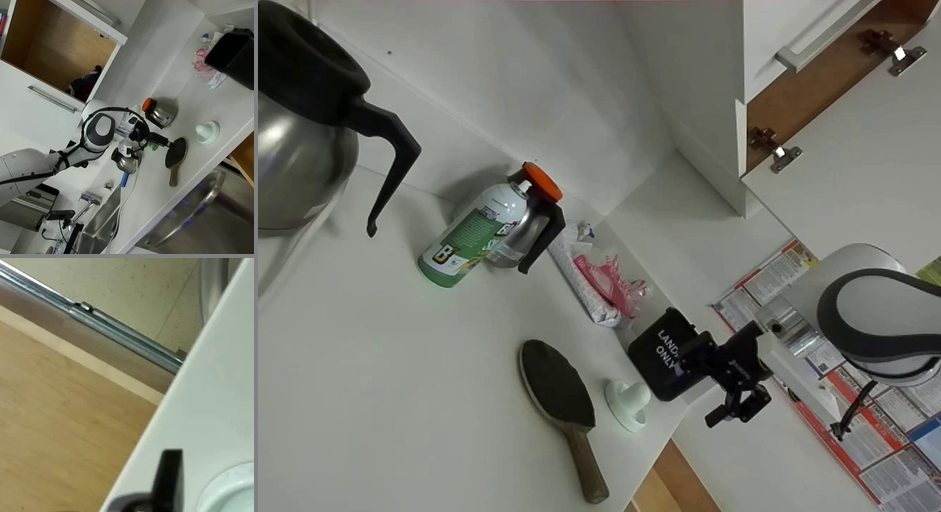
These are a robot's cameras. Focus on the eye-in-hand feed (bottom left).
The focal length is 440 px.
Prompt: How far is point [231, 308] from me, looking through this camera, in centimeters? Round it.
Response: About 26 cm from the camera.

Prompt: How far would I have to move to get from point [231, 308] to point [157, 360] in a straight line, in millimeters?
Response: Best guess: 140 mm.

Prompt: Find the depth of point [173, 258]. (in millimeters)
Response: It's about 1126 mm away.

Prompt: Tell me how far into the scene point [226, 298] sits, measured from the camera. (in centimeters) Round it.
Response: Somewhere near 26 cm.

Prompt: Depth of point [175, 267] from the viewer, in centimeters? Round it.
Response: Around 113 cm.

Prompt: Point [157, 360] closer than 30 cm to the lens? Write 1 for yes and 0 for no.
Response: 0

